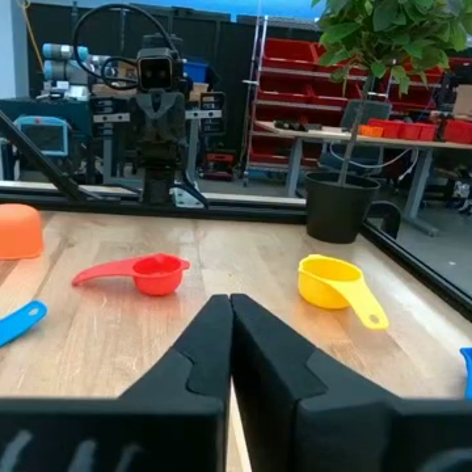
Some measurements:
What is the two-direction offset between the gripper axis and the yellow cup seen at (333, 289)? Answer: Right: 147 millimeters, down: 153 millimeters
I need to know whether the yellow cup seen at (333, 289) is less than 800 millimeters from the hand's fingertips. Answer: Yes
